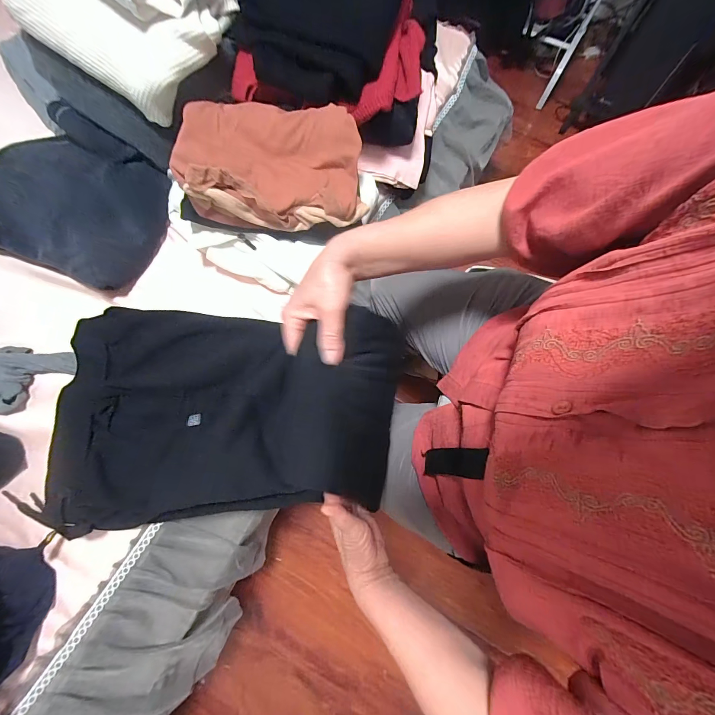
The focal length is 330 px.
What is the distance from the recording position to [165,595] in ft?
1.77

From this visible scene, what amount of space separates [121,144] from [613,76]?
1586mm

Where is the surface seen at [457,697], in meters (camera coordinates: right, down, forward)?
(0.087, 0.297, 0.287)

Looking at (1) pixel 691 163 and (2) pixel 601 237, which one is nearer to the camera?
(1) pixel 691 163

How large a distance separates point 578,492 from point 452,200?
0.29m

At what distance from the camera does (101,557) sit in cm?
49.7

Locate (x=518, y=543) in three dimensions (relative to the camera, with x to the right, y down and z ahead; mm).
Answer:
(114, 132, 233)

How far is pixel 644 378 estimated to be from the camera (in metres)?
0.21

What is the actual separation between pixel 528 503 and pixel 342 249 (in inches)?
10.88

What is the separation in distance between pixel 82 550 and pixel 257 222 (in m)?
0.57

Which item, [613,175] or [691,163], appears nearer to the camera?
[691,163]

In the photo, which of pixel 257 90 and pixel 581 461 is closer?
pixel 581 461

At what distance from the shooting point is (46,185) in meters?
0.58

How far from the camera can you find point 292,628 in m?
0.85

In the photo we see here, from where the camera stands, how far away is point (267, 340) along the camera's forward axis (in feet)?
1.82

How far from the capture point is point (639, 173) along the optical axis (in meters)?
0.23

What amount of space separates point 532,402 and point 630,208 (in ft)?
0.52

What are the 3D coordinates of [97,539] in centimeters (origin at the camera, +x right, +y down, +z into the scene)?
(-39.6, 27.8, 50.1)

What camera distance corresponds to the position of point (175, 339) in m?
0.54

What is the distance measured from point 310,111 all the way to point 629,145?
461 mm

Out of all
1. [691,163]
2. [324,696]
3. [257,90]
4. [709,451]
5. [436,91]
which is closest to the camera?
[709,451]

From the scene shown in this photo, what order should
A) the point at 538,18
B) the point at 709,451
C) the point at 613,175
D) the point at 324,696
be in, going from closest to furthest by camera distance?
1. the point at 709,451
2. the point at 613,175
3. the point at 324,696
4. the point at 538,18

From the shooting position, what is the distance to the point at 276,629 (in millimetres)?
846
